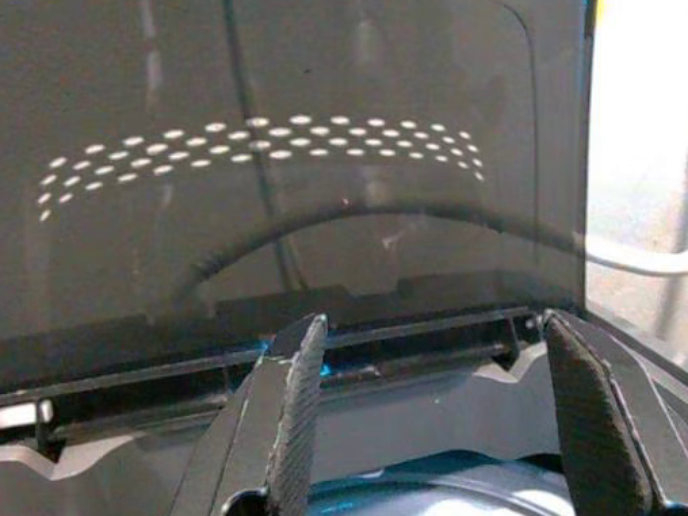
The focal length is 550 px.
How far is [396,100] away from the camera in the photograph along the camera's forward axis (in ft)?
1.120

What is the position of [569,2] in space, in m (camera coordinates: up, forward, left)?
(0.162, 0.344, -0.143)

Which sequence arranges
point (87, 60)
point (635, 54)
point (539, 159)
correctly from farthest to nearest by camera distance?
point (635, 54) > point (539, 159) > point (87, 60)

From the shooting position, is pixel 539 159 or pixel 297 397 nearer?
pixel 297 397

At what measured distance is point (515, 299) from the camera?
0.414 meters

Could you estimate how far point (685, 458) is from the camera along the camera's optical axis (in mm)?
67

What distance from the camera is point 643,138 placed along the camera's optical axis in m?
0.624

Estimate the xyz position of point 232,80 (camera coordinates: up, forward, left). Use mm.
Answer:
(101, 319, 64)

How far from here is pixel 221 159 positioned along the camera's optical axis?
33.2 centimetres

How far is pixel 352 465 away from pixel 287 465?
351 millimetres

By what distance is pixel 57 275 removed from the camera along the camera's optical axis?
336mm

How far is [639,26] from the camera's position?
58.4cm

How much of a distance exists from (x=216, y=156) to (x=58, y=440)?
19.9 centimetres

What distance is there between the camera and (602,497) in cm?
7.7

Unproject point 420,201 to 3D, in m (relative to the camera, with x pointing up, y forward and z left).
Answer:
(0.038, 0.369, -0.051)

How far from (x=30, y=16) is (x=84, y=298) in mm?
159

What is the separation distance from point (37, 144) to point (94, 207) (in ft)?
0.145

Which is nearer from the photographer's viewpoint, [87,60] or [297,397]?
[297,397]

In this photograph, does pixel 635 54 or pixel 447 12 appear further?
pixel 635 54

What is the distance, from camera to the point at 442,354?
0.405 meters

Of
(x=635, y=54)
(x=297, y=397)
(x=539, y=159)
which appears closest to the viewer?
(x=297, y=397)

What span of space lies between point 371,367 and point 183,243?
0.155 metres

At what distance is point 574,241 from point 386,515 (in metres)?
0.273
